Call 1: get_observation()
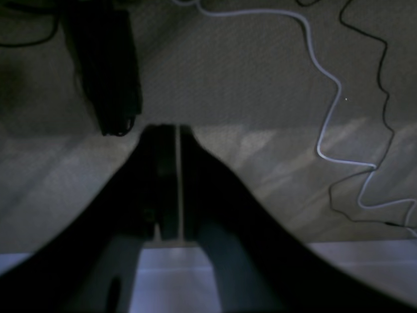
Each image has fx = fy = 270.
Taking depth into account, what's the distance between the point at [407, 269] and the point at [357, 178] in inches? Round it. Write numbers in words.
twenty-two inches

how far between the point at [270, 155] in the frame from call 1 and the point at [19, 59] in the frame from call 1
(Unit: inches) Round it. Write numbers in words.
twenty-eight inches

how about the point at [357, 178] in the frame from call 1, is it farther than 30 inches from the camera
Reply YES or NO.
YES

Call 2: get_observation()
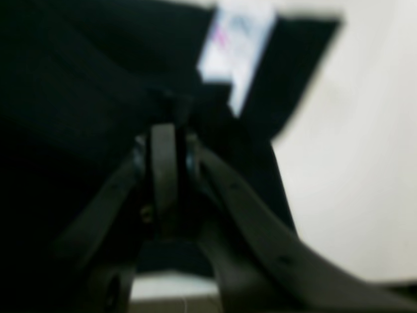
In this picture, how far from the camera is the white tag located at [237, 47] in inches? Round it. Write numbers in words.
seven inches

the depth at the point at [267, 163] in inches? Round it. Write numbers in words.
eight inches

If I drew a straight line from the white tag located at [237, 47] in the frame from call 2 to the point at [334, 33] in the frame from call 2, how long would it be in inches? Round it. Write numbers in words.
four inches

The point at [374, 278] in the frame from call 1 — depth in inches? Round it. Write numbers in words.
forty-seven inches

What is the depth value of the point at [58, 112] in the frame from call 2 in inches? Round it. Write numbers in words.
six inches

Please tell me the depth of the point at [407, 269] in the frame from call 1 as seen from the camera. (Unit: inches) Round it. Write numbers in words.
forty-eight inches

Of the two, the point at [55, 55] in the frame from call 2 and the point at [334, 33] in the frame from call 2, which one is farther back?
the point at [334, 33] in the frame from call 2

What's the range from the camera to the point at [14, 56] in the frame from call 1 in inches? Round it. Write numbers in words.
twenty-two inches

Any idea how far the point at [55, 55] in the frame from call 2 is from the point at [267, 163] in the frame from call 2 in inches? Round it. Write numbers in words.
six inches

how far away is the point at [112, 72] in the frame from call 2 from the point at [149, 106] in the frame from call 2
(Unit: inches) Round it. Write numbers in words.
one inch

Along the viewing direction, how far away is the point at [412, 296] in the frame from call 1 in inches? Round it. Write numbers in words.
forty-five inches

